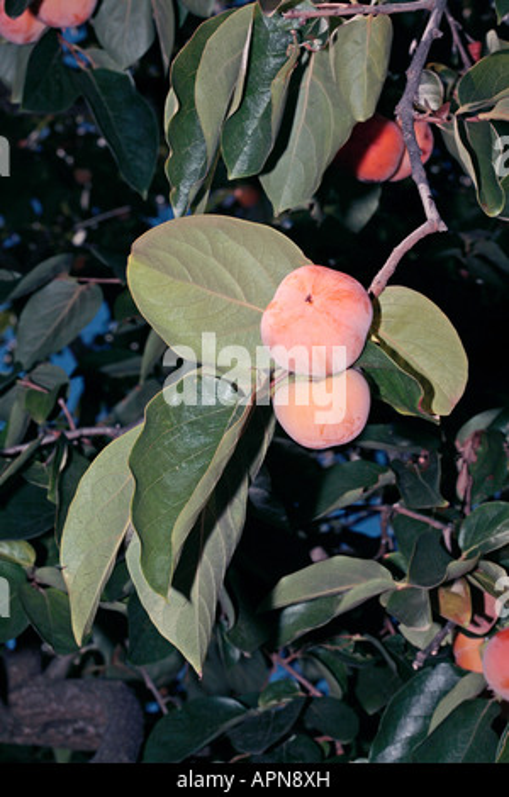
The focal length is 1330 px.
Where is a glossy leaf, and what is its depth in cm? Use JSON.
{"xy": [180, 467], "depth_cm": 76.9}
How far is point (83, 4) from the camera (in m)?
1.166
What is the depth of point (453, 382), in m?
0.820
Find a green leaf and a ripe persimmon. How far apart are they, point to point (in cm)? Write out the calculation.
Green leaf: at (202, 557), depth ≈ 81.8 cm
Ripe persimmon: at (316, 321), depth ≈ 75.5 cm
Difference in the image plane ≈ 15.7 cm
Depth difference = 81.8 - 75.5 = 6.3 cm
Distance = sqrt(difference in the image plane^2 + depth difference^2) = sqrt(15.7^2 + 6.3^2) = 16.9 cm
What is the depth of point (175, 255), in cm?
79.3
